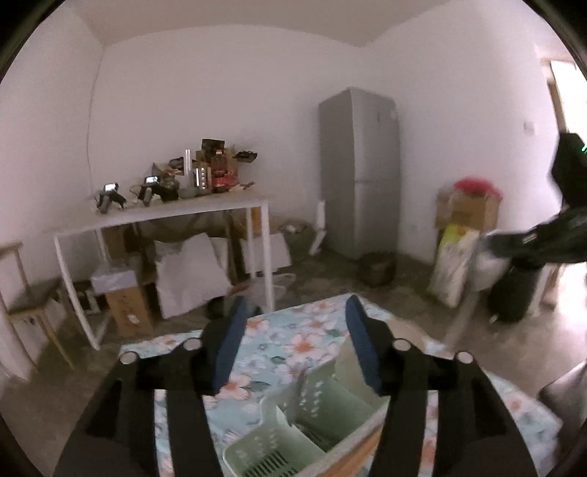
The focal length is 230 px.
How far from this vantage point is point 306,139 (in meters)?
2.170

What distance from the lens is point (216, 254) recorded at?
57.44 inches

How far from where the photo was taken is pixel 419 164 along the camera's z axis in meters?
1.809

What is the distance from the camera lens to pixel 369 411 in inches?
5.41

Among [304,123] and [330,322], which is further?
[304,123]

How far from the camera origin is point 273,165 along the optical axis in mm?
2102

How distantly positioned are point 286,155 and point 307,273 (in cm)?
117.1

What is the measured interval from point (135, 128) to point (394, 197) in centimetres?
262.0

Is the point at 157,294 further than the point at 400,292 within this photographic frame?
No

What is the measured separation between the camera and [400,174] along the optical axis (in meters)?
2.011

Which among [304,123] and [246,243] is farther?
[304,123]

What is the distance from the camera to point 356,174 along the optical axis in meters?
1.831

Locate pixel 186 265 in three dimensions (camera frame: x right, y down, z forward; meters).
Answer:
(-0.662, 0.130, 1.280)

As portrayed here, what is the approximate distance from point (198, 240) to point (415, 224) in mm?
1943

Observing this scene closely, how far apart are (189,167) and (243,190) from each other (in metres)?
0.384

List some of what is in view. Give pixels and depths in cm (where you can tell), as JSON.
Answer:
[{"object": "basket", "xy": [312, 433]}, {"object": "white desk", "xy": [175, 206], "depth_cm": 83.1}, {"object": "chair", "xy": [26, 294]}, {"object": "fridge", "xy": [361, 173], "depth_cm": 184.5}]

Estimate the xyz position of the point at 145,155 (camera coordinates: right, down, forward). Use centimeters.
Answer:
(-136.0, -82.5, 162.7)

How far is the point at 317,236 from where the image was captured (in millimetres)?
2265
